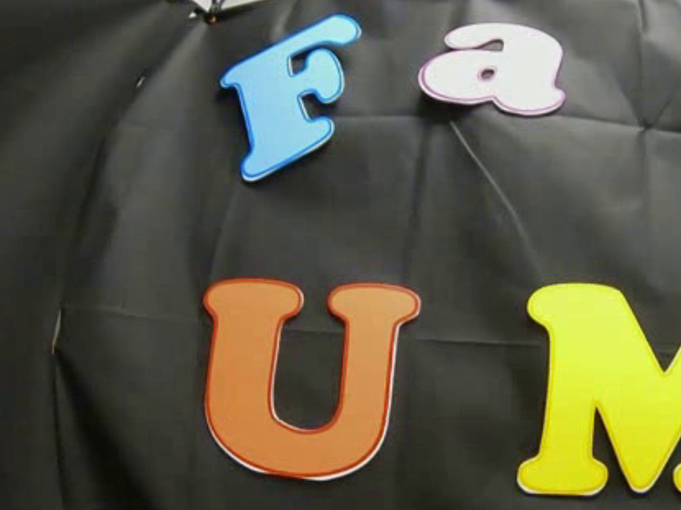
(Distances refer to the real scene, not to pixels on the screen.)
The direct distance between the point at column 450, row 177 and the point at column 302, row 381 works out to 13 inches.
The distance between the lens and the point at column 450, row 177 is 25 inches.
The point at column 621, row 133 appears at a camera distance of 23 inches.
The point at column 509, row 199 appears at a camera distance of 24 inches.
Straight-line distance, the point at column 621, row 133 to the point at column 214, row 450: 27 inches.
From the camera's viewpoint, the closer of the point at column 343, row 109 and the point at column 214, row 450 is the point at column 214, row 450.
